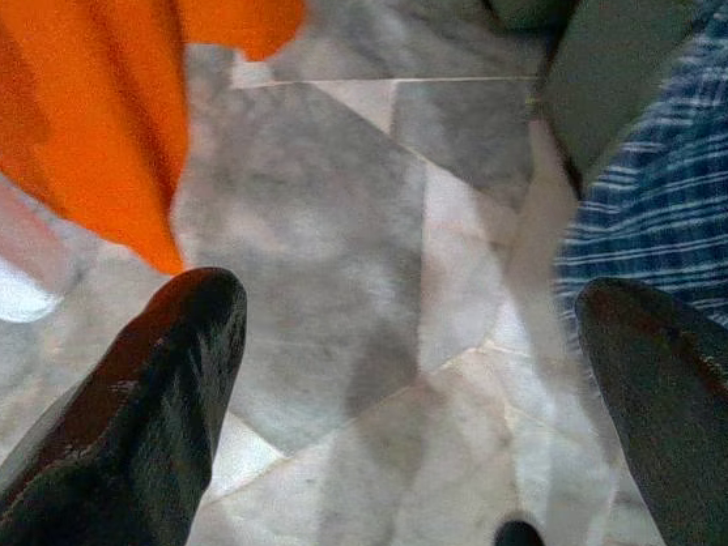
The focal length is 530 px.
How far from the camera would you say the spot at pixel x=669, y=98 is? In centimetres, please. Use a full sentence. The camera depth at the spot at pixel x=669, y=98 is 34.9 cm.
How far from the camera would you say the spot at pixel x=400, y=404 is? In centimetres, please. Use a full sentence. The camera depth at the spot at pixel x=400, y=404 is 69.2 cm.
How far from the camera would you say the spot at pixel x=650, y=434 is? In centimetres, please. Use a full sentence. The camera depth at the spot at pixel x=650, y=434 is 7.9 cm.
